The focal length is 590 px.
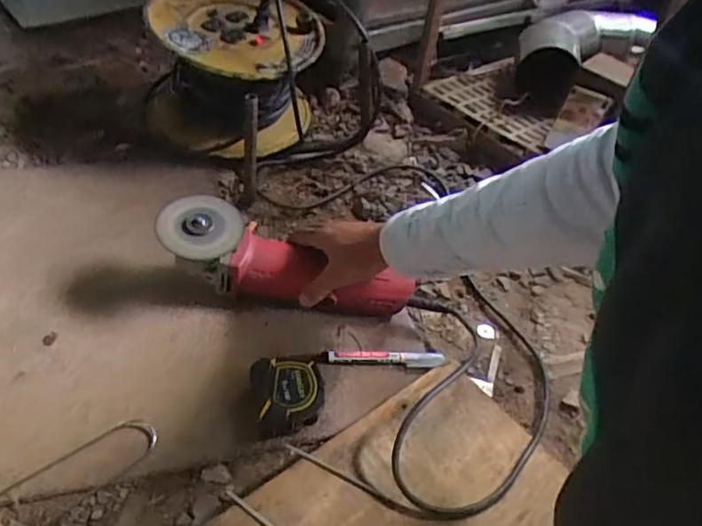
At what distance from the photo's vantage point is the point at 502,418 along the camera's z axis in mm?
634

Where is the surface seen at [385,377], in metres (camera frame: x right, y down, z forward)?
(0.038, 0.127, 0.661)

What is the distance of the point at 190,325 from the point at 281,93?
0.400m

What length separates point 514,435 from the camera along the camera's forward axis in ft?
2.028

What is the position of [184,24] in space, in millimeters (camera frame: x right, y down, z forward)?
(-242, -346, 843)

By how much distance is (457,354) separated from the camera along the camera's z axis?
0.711 meters

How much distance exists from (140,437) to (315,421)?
0.568 feet

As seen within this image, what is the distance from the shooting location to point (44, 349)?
59.8 centimetres

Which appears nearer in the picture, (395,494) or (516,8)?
(395,494)

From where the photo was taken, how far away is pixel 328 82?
101.2 centimetres

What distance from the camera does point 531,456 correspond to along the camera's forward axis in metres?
0.603

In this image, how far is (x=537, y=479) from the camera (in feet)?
1.910

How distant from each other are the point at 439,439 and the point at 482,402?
0.077 m

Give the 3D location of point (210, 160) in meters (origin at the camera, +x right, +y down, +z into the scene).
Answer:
(-0.206, -0.151, 0.851)

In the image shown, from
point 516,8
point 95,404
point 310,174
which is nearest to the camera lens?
point 95,404

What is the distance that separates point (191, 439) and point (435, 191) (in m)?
0.547

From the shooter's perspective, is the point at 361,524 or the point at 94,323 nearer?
the point at 361,524

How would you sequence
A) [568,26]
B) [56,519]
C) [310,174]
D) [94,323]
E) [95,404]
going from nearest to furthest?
[56,519] → [95,404] → [94,323] → [310,174] → [568,26]

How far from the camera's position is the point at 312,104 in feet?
3.311

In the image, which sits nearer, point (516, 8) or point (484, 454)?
point (484, 454)

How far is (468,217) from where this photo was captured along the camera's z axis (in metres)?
0.541

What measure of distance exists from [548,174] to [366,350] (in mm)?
281
